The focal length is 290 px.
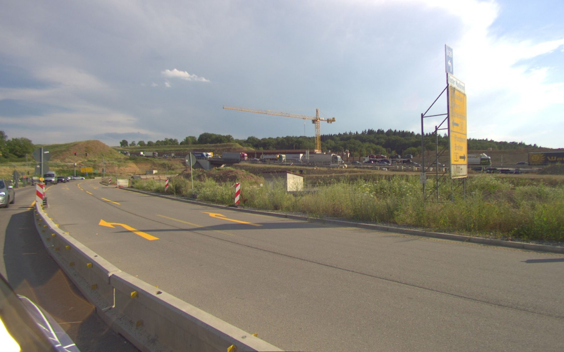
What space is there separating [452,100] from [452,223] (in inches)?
157

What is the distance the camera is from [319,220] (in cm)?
1008

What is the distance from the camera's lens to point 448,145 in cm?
986

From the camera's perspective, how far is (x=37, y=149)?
15.1 m

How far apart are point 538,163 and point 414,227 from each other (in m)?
87.4

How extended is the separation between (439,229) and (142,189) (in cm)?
2696

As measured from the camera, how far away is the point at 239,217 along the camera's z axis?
11747 mm

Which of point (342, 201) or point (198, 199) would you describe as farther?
point (198, 199)

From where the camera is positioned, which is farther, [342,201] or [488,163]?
[488,163]

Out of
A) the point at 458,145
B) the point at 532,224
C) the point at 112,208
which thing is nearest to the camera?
the point at 532,224

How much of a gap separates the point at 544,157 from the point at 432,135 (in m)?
85.2

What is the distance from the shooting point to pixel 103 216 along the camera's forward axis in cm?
1173

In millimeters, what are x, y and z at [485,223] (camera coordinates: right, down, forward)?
(5716, 1298, 8063)

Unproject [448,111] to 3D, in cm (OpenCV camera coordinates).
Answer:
(566, -204, 974)

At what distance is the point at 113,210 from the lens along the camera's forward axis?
14132 mm

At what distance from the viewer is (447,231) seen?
785 centimetres

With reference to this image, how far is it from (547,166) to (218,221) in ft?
278

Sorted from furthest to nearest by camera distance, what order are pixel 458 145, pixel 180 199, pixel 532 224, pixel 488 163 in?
pixel 488 163, pixel 180 199, pixel 458 145, pixel 532 224

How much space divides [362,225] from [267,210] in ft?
18.1

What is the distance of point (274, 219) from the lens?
11007 mm

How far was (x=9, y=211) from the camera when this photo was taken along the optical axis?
547 inches

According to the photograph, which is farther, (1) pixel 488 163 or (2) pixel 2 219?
(1) pixel 488 163

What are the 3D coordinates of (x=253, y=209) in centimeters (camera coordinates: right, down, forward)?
(-117, 161, 1398)
